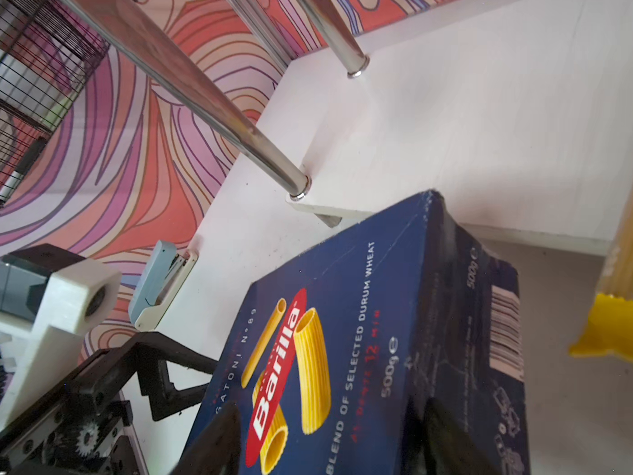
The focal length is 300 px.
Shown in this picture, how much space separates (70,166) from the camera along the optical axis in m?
0.538

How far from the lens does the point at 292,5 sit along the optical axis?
619 mm

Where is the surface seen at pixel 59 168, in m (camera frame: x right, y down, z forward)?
(-0.435, -0.110, 0.530)

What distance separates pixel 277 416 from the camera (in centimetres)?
13.6

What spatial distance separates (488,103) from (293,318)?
0.204m

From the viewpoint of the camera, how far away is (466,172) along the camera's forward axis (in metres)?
0.211

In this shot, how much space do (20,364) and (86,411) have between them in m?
0.049

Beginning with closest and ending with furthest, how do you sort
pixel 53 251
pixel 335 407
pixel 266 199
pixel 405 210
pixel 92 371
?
pixel 335 407
pixel 405 210
pixel 53 251
pixel 92 371
pixel 266 199

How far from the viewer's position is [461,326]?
0.112 meters

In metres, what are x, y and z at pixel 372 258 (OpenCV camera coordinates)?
(0.025, 0.009, 0.135)

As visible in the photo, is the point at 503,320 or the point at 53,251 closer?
the point at 503,320

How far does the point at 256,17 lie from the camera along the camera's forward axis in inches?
26.39

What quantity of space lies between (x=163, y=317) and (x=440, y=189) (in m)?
0.520

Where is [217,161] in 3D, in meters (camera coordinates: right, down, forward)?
(-0.221, -0.159, 0.688)

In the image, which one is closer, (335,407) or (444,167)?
(335,407)

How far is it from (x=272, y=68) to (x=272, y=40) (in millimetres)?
53

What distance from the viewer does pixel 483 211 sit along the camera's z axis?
191 millimetres

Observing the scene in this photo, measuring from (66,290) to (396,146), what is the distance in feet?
0.810

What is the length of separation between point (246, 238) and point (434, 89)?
1.085 ft

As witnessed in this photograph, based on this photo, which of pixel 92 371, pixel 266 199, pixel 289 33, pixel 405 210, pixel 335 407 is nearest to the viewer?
pixel 335 407

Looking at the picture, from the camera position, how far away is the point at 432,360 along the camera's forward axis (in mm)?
98

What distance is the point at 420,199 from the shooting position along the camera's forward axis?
12.6cm

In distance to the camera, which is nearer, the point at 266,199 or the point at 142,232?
the point at 266,199
